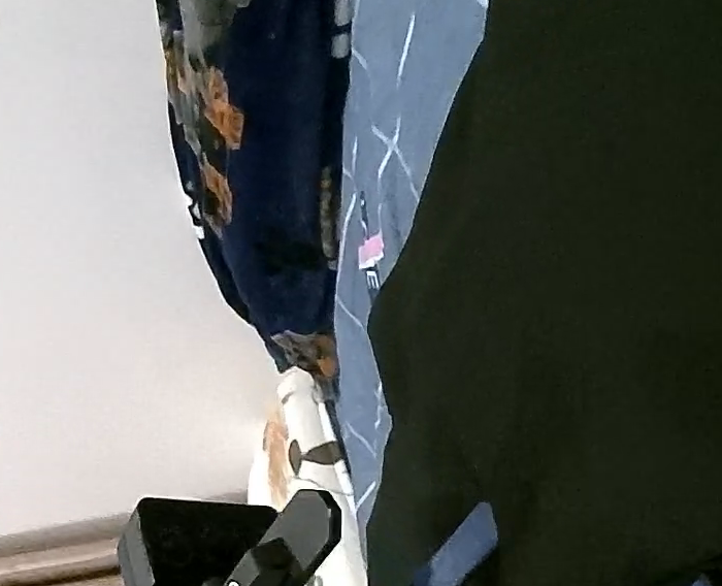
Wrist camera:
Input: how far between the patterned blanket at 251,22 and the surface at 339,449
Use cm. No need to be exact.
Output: Approx. 58 cm.
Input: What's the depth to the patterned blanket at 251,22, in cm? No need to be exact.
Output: Approx. 44 cm.
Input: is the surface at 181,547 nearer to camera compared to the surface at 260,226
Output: Yes.
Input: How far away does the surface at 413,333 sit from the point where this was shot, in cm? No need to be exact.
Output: Approx. 27 cm.
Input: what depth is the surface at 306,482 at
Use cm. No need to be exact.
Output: Approx. 83 cm.
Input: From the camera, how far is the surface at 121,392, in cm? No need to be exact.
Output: Approx. 100 cm.
